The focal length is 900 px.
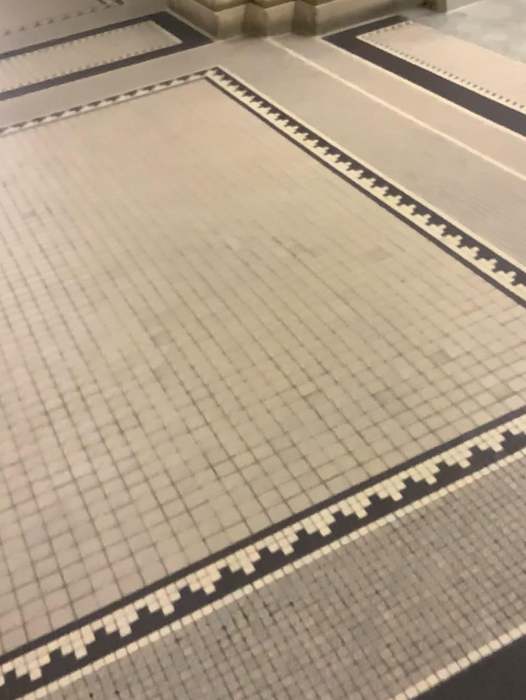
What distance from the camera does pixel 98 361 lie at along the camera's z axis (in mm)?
2272

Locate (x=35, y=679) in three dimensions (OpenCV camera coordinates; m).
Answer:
(-0.38, 0.55, 1.56)

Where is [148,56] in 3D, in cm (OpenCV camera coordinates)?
(-54, -138, 420)

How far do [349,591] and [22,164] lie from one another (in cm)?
232

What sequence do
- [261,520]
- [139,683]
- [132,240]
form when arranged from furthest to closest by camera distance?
1. [132,240]
2. [261,520]
3. [139,683]

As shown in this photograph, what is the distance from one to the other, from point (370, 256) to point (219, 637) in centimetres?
124

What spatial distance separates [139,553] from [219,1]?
124 inches

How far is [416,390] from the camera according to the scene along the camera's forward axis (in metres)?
2.00

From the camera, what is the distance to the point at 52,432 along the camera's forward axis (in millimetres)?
2075

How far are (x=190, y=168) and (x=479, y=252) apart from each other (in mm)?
1153

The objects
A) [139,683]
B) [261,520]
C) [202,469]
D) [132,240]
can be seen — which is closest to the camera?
[139,683]

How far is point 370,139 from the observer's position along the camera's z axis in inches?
122

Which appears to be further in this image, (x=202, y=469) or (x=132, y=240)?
(x=132, y=240)

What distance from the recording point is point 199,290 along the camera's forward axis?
247 centimetres

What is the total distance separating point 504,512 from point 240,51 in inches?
115

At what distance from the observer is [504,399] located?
1.93 meters

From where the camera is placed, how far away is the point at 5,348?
2.38m

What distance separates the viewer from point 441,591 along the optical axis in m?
1.56

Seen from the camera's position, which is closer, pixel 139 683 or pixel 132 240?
pixel 139 683

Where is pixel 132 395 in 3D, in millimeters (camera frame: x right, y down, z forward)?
(-308, 105, 2142)

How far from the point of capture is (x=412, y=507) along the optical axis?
173cm

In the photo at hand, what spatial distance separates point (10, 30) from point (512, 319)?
3.74m
